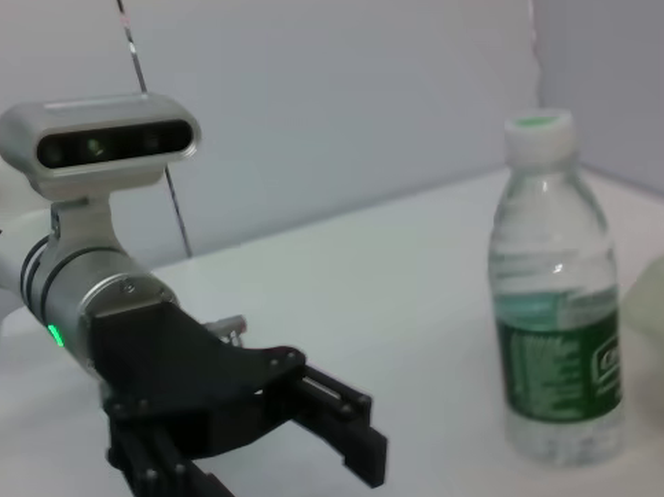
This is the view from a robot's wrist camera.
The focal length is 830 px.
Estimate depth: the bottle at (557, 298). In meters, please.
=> It's roughly 0.400 meters from the lens.
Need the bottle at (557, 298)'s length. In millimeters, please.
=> Around 181 millimeters, longest side.
